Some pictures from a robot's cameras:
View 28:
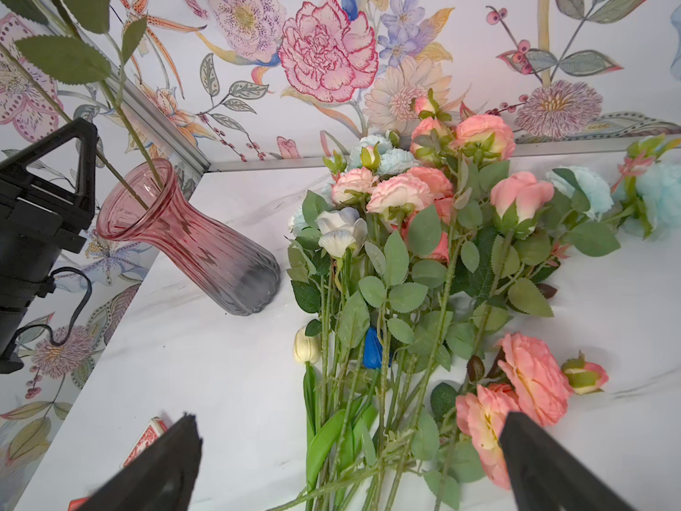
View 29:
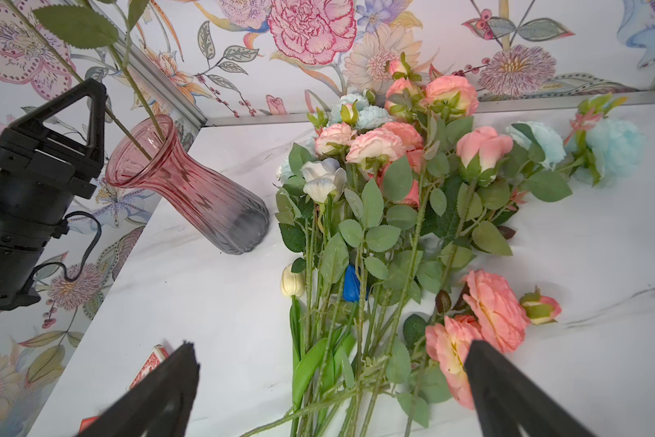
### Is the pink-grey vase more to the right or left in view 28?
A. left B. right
A

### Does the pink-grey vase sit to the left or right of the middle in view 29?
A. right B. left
B

